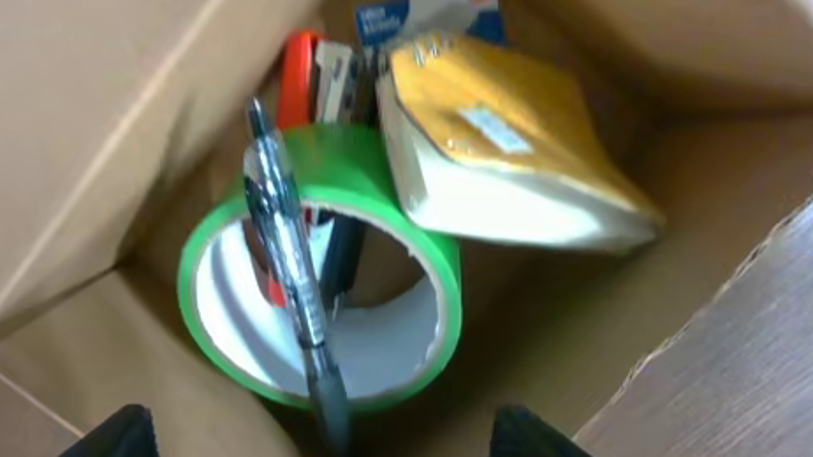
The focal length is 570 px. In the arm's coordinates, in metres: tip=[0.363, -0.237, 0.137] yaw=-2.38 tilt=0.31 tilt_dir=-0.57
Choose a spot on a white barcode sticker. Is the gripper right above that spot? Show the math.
White barcode sticker: at (479, 116)
Spot straight below the gripper: (353, 268)
Offset right in the image ≈ 0.035 m
Offset up in the image ≈ 0.056 m
Image right, in the arm's axes = (cos(yaw), sin(yaw)) = (cos(-2.38), sin(-2.38)) = (-0.724, -0.690)
Image up, in the arm's axes = (-sin(yaw), cos(yaw)) = (0.690, -0.724)
Move = offset right × image right + offset up × image up = 0.035 × (-0.724, -0.690) + 0.056 × (0.690, -0.724) = (0.013, -0.065) m
Target = tip + move = (0.363, -0.237) + (0.013, -0.065) = (0.376, -0.302) m
Length of the move = √(0.013² + (-0.065)²) = 0.066 m
Lined up (within 0.02 m)? 0.066 ≥ 0.02, so no
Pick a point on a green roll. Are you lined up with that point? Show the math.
Green roll: at (393, 341)
Spot straight below the gripper: (353, 268)
Offset right in the image ≈ 0.015 m
Offset up in the image ≈ -0.022 m
Image right, in the arm's axes = (cos(yaw), sin(yaw)) = (cos(-2.38), sin(-2.38)) = (-0.724, -0.690)
Image up, in the arm's axes = (-sin(yaw), cos(yaw)) = (0.690, -0.724)
Move = offset right × image right + offset up × image up = 0.015 × (-0.724, -0.690) + (-0.022) × (0.690, -0.724) = (-0.026, 0.006) m
Target = tip + move = (0.363, -0.237) + (-0.026, 0.006) = (0.337, -0.231) m
Length of the move = √((-0.026)² + 0.006²) = 0.027 m
Lined up (within 0.02 m)? 0.027 ≥ 0.02, so no
